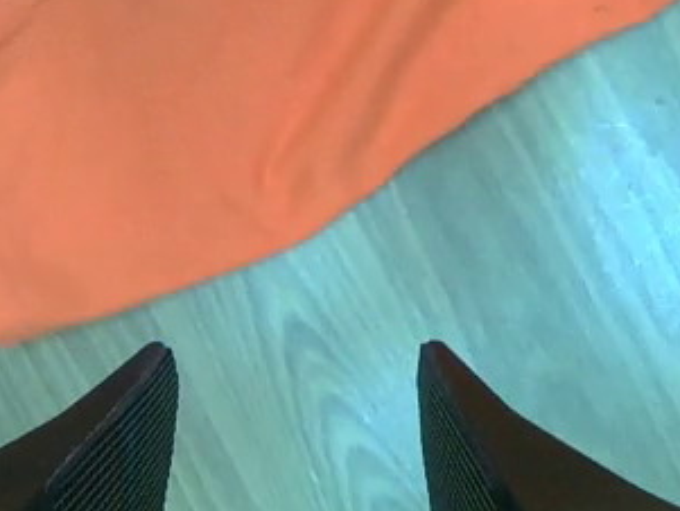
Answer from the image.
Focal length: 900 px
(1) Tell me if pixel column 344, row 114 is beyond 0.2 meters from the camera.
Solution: Yes.
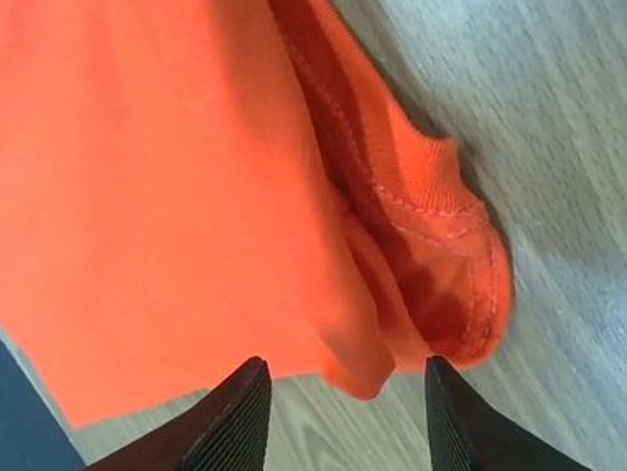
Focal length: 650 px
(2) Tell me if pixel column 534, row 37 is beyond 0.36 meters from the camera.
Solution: No.
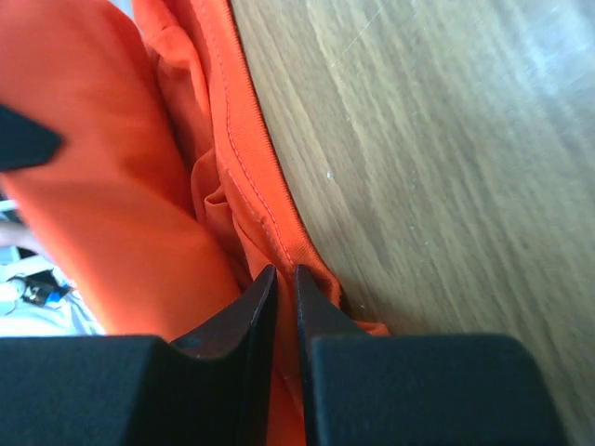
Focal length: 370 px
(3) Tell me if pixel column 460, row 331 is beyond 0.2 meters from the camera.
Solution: No.
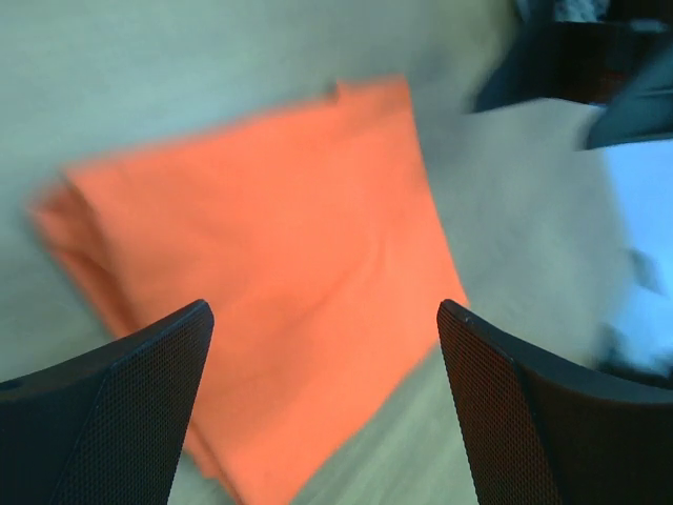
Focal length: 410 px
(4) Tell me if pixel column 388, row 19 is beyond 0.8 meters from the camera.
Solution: No.
